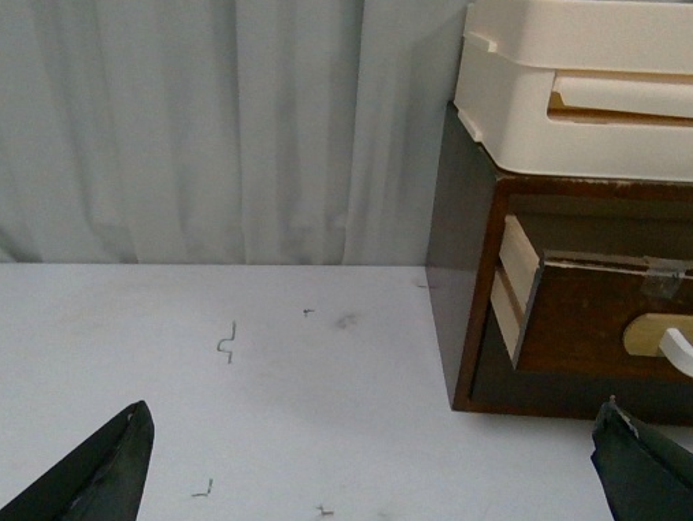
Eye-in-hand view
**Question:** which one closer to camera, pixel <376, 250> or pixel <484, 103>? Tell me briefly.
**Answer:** Of pixel <484, 103> and pixel <376, 250>, the one nearer the lens is pixel <484, 103>.

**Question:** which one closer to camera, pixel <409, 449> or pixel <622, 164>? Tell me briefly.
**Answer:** Of pixel <622, 164> and pixel <409, 449>, the one nearer the lens is pixel <622, 164>.

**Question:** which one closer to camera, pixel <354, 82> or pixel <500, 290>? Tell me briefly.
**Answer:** Of pixel <500, 290> and pixel <354, 82>, the one nearer the lens is pixel <500, 290>.

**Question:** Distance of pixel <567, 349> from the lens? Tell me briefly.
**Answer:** Relative to the camera, pixel <567, 349> sits at a depth of 0.331 m.

